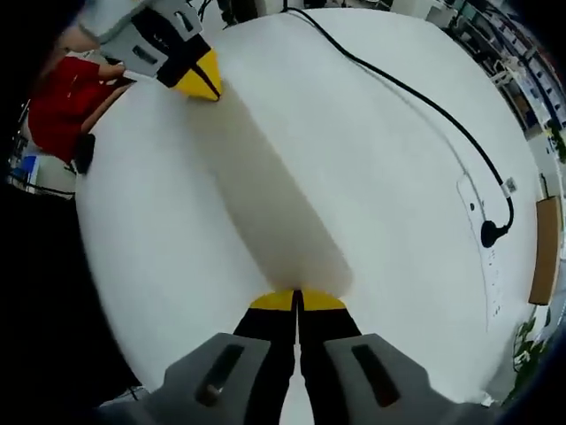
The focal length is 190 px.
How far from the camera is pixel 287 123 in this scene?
173 mm

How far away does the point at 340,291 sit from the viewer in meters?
0.146

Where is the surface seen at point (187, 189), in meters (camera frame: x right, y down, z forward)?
(-0.102, -0.016, 0.162)

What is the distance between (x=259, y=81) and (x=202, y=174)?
129 millimetres

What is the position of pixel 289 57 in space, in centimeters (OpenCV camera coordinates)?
(-0.5, -20.0, 19.4)

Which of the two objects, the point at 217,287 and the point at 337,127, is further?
the point at 337,127

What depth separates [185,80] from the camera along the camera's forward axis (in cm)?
11.0

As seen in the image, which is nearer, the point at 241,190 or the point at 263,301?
the point at 263,301

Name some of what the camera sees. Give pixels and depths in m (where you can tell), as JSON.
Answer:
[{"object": "table", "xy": [159, 248], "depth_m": 0.152}, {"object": "cable", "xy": [417, 94]}, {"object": "plug", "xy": [489, 234]}]

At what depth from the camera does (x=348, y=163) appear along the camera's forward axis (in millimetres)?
165

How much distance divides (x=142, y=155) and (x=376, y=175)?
0.268m

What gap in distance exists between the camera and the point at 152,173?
166 millimetres

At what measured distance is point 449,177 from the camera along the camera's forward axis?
0.536 ft

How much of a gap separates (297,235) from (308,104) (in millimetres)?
135

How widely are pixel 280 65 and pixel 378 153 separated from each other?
0.164 metres

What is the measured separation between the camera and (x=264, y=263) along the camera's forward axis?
0.151m

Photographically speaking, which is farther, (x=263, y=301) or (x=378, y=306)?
(x=378, y=306)

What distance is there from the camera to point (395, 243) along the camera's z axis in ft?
0.499
